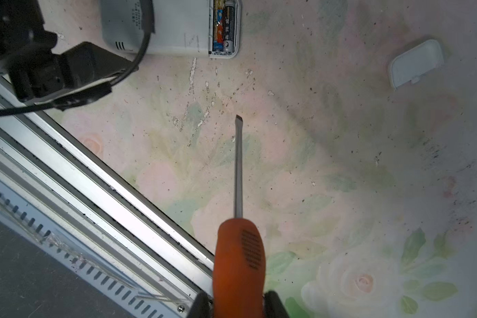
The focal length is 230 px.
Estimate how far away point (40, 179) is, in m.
0.270
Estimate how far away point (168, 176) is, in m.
0.276
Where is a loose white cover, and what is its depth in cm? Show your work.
Pixel: (417, 62)
Edge pixels: (407, 49), (422, 75)
Apparent size = √((422 - 407)² + (75 - 49)²) = 30 px
Real size ≈ 3.2 cm
Depth = focal length · real size / apparent size = 230 · 3.2 / 30 = 24.5 cm
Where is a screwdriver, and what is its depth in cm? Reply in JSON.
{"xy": [237, 259], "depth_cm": 8.9}
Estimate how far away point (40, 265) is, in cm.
29.3
